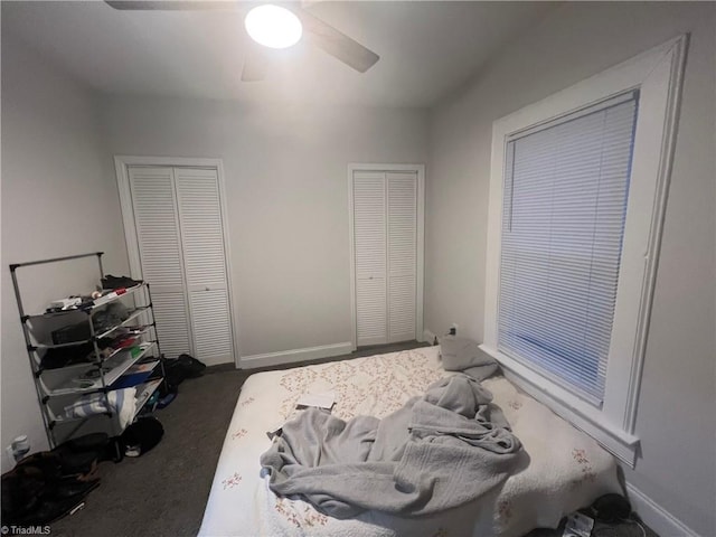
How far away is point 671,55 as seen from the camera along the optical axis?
44.9 inches

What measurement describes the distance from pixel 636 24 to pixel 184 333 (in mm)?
3817

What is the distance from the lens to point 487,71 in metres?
2.15

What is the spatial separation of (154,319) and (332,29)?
290 centimetres

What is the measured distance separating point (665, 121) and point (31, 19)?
3156 millimetres

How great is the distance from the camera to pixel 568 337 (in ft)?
5.51

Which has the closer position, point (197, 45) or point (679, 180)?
point (679, 180)

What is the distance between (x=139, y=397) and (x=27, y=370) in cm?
71

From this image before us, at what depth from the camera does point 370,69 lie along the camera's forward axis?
220 centimetres

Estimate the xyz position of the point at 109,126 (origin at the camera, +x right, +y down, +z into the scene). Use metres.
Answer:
(-2.17, -1.24, 2.52)

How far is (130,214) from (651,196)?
365 cm

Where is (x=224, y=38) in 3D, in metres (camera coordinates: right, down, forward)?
(-0.81, -1.39, 1.74)

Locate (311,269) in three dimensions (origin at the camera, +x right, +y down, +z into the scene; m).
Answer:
(-0.50, 0.01, 3.09)

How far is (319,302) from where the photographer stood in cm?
318

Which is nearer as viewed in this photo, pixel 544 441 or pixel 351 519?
pixel 351 519

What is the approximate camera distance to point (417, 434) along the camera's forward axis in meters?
1.36

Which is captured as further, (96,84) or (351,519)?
(96,84)

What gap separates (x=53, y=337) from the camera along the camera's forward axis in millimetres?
1705

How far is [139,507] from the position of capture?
156 centimetres

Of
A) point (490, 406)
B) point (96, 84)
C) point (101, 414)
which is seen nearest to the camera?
point (490, 406)

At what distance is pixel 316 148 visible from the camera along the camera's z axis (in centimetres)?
289

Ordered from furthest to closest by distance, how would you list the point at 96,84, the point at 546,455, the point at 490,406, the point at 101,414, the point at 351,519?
the point at 96,84
the point at 101,414
the point at 490,406
the point at 546,455
the point at 351,519

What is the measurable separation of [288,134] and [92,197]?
1.70 m
